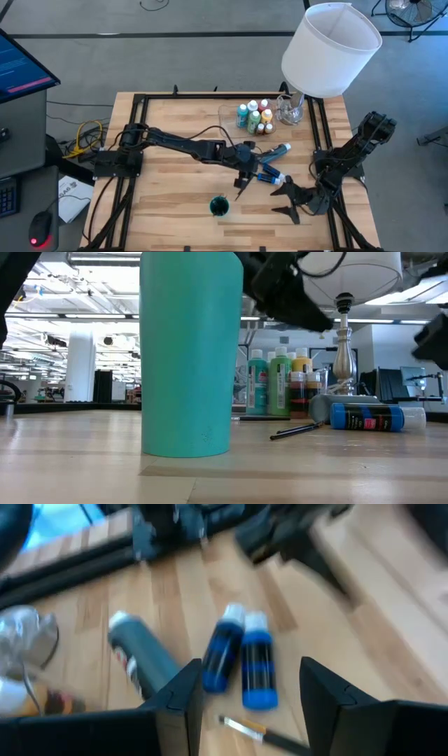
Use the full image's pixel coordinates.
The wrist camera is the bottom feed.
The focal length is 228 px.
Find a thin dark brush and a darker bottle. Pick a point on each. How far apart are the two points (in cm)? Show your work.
Thin dark brush: at (281, 741), depth ≈ 20.7 cm
Darker bottle: at (143, 661), depth ≈ 23.0 cm
Difference across the image ≈ 15.2 cm
Depth difference = 23.0 - 20.7 = 2.3 cm
Distance = √(difference across the image² + depth difference²) = √(15.2² + 2.3²) = 15.4 cm
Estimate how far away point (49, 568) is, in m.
0.417
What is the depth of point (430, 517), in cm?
16.1
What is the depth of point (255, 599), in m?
0.297
